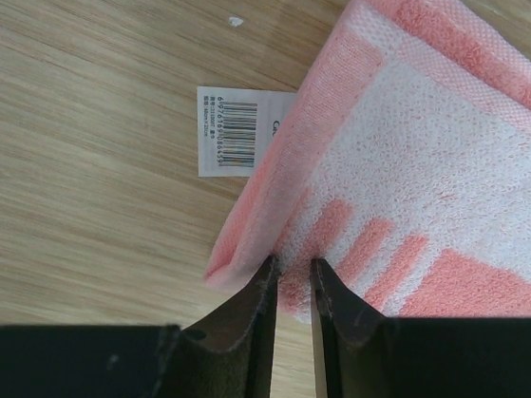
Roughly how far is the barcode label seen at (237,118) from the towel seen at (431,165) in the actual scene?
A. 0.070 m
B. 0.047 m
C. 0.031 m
A

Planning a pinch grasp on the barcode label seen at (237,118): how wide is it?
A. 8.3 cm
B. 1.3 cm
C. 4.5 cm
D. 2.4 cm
B

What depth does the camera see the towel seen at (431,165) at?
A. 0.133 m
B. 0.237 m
A

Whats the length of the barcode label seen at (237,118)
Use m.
0.022 m

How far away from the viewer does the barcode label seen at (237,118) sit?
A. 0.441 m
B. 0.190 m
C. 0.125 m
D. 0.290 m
C

